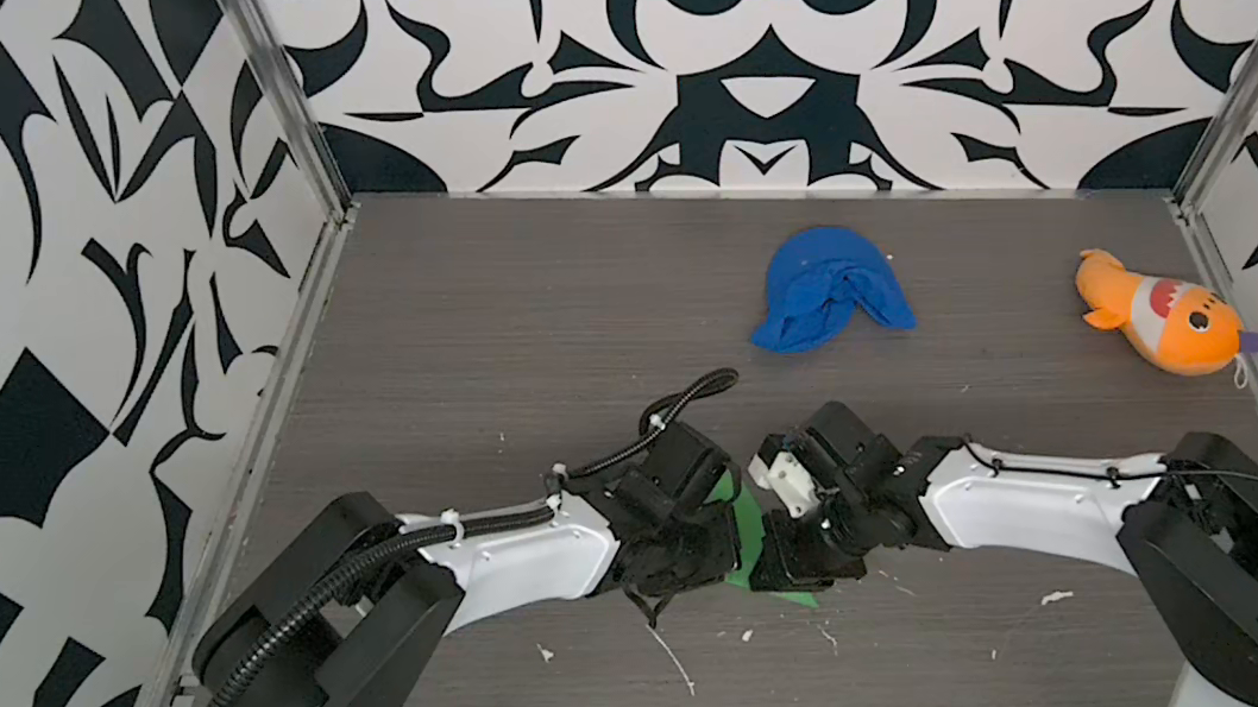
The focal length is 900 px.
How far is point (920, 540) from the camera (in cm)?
69.1
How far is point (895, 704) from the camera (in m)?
0.829
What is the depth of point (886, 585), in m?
0.902
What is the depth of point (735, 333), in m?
1.091
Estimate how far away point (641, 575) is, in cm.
69.6
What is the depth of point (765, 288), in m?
1.147
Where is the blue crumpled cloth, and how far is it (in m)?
(812, 288), 1.068 m
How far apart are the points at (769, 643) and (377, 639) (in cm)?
49.0
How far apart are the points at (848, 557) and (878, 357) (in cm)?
34.4
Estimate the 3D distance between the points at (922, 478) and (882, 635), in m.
0.278
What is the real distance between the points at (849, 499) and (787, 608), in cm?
21.1
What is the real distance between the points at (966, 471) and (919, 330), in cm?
46.3
